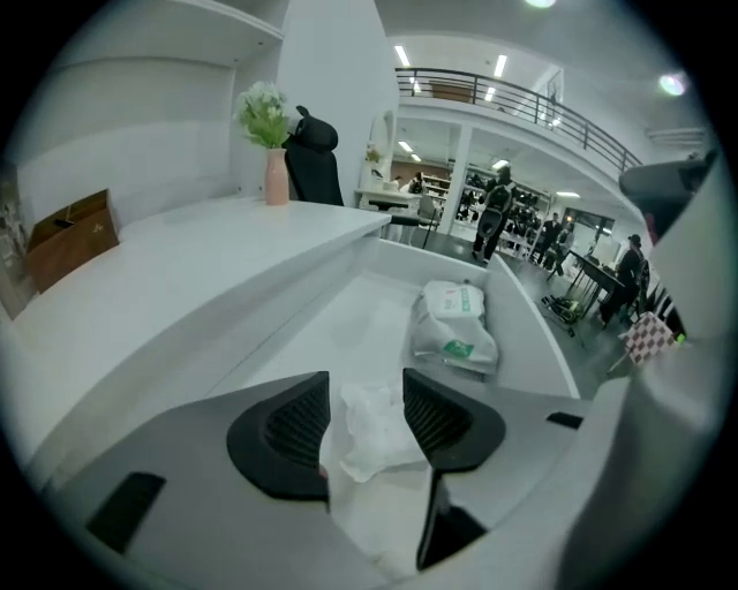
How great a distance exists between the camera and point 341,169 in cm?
102.3

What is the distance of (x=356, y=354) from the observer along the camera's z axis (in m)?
0.210

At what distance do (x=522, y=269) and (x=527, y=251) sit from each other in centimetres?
102.7

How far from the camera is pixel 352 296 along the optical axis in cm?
30.7

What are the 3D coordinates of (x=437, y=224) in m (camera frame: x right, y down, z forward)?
(1.594, -1.563, 3.686)

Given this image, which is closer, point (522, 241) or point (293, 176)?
point (293, 176)

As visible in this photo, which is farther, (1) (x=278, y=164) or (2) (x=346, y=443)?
(1) (x=278, y=164)

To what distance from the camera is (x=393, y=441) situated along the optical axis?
122 millimetres

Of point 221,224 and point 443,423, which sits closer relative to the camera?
point 443,423

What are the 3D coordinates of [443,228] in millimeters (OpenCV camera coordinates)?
(1678, -1417, 3576)

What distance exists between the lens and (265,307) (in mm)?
186

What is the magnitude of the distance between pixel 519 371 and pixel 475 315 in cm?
8.6

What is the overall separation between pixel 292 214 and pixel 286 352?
0.746 feet

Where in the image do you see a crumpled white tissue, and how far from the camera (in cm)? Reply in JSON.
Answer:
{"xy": [371, 437], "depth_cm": 12.5}

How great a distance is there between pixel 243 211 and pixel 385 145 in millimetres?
1951

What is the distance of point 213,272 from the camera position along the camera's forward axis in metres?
0.108

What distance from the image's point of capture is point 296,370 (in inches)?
7.09

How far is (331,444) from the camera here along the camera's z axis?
123 millimetres
